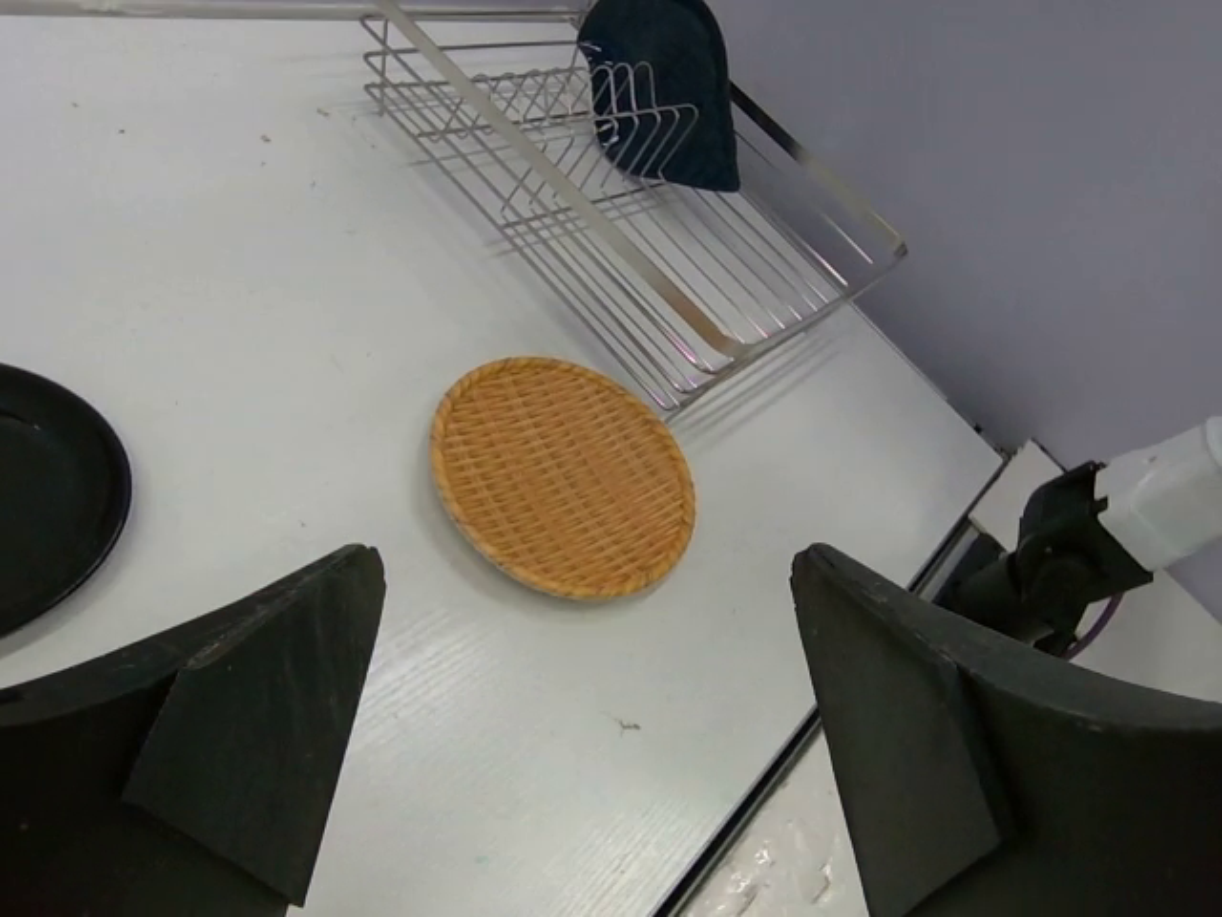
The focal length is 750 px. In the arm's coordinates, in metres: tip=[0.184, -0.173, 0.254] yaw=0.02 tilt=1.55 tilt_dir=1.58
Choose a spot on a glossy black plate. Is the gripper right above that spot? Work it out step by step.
Glossy black plate: at (65, 472)
Going straight down, the gripper lands at: (370, 818)
Gap right in the image ≈ -0.168 m
Gap up in the image ≈ 0.133 m
Image right, in the arm's axes = (cos(yaw), sin(yaw)) = (cos(0.02), sin(0.02)) = (1.000, 0.020)
Image up, in the arm's axes = (-sin(yaw), cos(yaw)) = (-0.020, 1.000)
Move = gap right × image right + gap up × image up = -0.168 × (1.000, 0.020) + 0.133 × (-0.020, 1.000) = (-0.171, 0.130) m
Target = tip + move = (0.184, -0.173) + (-0.171, 0.130) = (0.013, -0.043) m
Distance to move = √((-0.171)² + 0.130²) = 0.215 m
Lined up (within 0.02 m)? 0.215 ≥ 0.02, so no
